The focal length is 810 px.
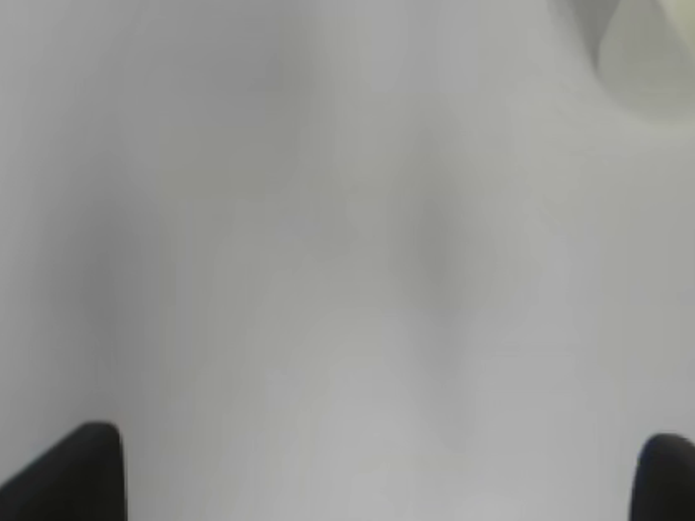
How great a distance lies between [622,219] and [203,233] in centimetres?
15.7

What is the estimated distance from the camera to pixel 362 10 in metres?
0.315

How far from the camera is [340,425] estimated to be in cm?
29.8

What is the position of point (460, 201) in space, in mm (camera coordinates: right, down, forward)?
(42, -22, 305)

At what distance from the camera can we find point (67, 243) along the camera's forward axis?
0.308 metres

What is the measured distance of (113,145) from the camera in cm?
31.2

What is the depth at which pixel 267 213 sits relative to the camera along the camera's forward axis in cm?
30.7

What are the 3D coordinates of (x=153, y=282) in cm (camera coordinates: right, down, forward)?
(-7.2, 0.8, 30.6)

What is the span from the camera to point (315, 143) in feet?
1.015

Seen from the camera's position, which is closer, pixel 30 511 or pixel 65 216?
pixel 30 511

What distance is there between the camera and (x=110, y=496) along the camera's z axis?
0.114 metres

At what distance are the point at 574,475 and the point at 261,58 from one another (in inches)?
7.63

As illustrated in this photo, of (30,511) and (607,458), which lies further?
(607,458)

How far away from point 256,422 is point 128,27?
15.8cm

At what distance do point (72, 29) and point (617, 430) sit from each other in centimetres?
25.4

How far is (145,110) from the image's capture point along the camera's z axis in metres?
0.313

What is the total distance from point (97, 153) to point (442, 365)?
0.152 metres

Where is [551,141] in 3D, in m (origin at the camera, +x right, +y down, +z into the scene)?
(0.077, -0.045, 0.307)

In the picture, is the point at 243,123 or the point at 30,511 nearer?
the point at 30,511

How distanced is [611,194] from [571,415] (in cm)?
8.3

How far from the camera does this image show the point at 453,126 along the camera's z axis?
309 mm
